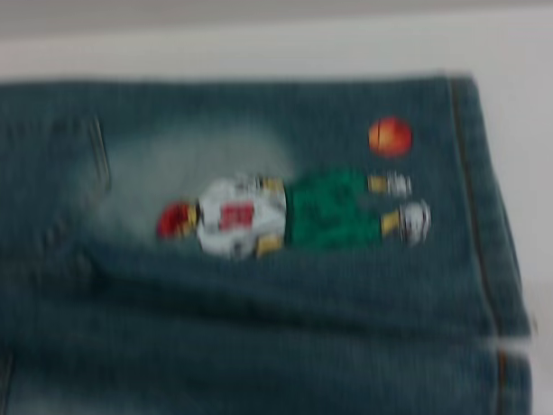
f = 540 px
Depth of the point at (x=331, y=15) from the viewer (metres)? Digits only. 0.371
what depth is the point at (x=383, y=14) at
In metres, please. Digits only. 0.365
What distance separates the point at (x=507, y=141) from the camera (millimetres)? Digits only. 296
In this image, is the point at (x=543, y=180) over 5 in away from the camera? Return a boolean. true
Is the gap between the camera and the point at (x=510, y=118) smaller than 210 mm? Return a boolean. false
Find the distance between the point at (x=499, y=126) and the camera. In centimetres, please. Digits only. 30.2
